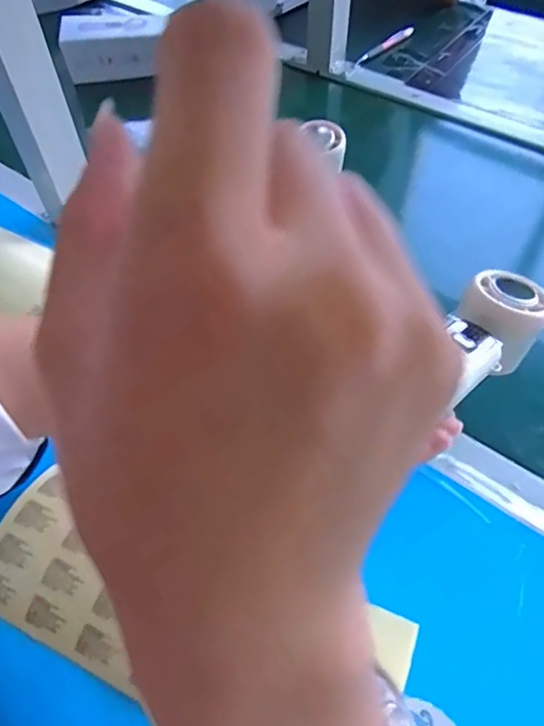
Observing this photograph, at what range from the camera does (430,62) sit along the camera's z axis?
0.747 metres

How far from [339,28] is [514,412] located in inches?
23.54

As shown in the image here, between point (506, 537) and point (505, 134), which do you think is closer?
point (506, 537)

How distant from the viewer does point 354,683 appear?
0.367 ft

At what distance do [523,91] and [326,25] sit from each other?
0.278m

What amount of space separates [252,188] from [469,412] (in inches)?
14.17

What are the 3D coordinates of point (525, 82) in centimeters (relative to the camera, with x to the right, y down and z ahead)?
(34.2, -37.9, 69.0)

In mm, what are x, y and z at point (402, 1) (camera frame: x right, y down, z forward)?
(242, -669, 947)

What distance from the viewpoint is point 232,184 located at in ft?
0.242

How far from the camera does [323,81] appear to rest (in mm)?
737

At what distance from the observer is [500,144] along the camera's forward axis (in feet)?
2.105

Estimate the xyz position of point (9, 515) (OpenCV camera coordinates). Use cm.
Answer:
(-16.8, 9.7, 32.7)

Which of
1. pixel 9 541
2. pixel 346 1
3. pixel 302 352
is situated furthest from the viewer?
pixel 346 1

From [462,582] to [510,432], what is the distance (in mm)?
118

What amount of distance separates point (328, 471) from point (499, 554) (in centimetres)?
30.3

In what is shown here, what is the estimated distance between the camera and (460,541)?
1.139 feet

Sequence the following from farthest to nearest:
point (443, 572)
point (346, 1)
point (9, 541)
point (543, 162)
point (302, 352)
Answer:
point (346, 1)
point (543, 162)
point (443, 572)
point (9, 541)
point (302, 352)

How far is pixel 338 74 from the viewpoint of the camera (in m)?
0.734

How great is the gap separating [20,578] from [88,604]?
0.048m

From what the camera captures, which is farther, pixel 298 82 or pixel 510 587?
pixel 298 82

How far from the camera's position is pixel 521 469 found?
373 mm

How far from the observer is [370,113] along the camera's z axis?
0.905 m
